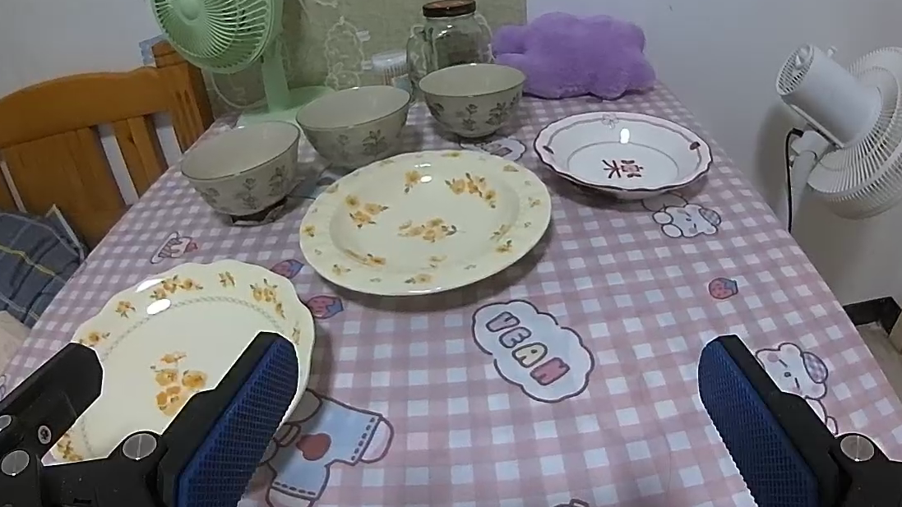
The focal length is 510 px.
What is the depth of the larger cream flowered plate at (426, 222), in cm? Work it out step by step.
Real size ≈ 20.4 cm
Edge pixels: (299, 241), (551, 205)
Apparent size = √((551 - 299)² + (241 - 205)²) = 255 px
Depth = focal length · real size / apparent size = 510 · 20.4 / 255 = 40.8 cm
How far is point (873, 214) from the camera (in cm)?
59.4
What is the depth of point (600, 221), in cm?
43.8
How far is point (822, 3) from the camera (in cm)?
71.2
